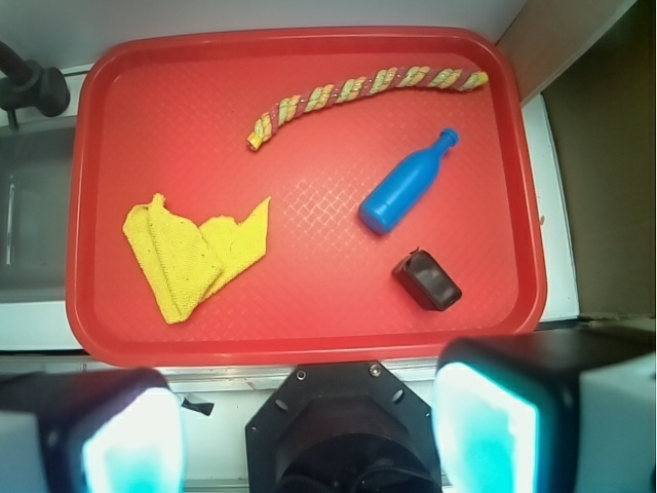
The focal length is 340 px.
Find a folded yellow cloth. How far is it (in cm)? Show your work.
Position in the image: (196, 252)
Edge pixels: (142, 270), (268, 212)
Size in pixels = √((268 - 142)² + (270 - 212)²) = 139 px
Physical size ≈ 11.9 cm
Distance from the camera = focal length · physical size / size in pixels = 340 · 11.9 / 139 = 29.1 cm
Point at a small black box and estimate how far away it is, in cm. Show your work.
Position in the image: (428, 280)
Edge pixels: (405, 258), (448, 307)
Size in pixels = √((448 - 405)² + (307 - 258)²) = 65 px
Physical size ≈ 4.9 cm
Distance from the camera = focal length · physical size / size in pixels = 340 · 4.9 / 65 = 25.6 cm
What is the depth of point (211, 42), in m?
0.314
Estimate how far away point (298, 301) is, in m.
0.288
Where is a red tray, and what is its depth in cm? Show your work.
Position in the image: (309, 344)
Edge pixels: (71, 202), (533, 191)
Size in pixels = √((533 - 71)² + (202 - 191)²) = 462 px
Physical size ≈ 40.8 cm
Distance from the camera = focal length · physical size / size in pixels = 340 · 40.8 / 462 = 30.0 cm
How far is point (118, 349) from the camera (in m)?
0.274
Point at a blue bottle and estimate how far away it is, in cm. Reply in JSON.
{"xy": [406, 185], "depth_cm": 27.6}
